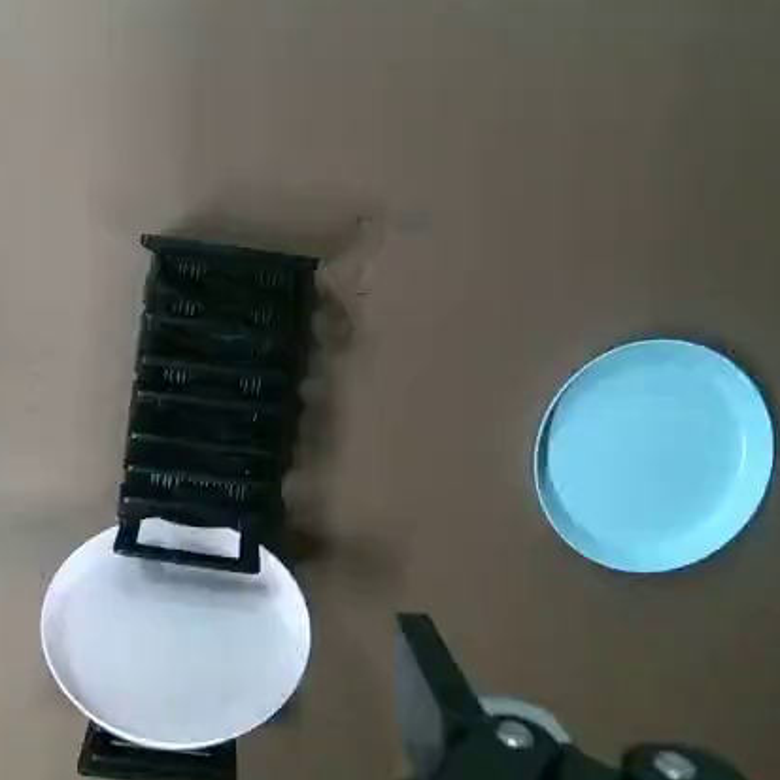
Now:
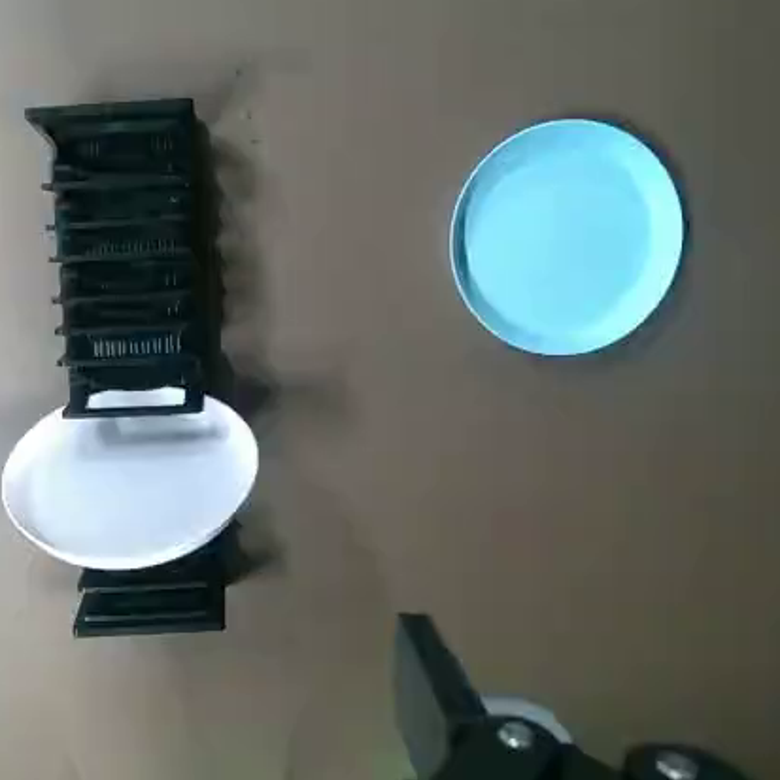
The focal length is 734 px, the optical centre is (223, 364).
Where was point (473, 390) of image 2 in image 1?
[526, 584]
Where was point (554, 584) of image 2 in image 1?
out of view
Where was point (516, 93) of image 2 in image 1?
[632, 300]
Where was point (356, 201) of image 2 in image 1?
[449, 375]
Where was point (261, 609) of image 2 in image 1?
[266, 761]
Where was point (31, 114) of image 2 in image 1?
[147, 241]
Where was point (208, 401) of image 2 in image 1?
[263, 556]
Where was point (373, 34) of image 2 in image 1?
[501, 213]
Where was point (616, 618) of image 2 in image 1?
out of view
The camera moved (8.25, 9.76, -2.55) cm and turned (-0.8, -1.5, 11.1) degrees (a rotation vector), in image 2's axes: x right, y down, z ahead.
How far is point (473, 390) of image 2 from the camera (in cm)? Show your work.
Same point in image 1: (526, 584)
Lens distortion: small
Without the rotation = (526, 584) rotated by (0.8, 1.5, -11.1) degrees = (584, 511)
Parallax in y = 511 - 390 = 121 px
Pixels from centre = 511 - 364 = 147 px
Depth = (focal length * move down - pixels from centre * move ahead) / parallax = (734 * 9.76 - 147 * (-2.55)) / 121 = (7163.84 - (-374.85)) / 121 = 7538.69 / 121 = 62.3 cm
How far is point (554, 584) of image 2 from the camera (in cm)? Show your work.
Same point in image 1: out of view, so can't triangulate
Estimated depth ≈ 63.6 cm
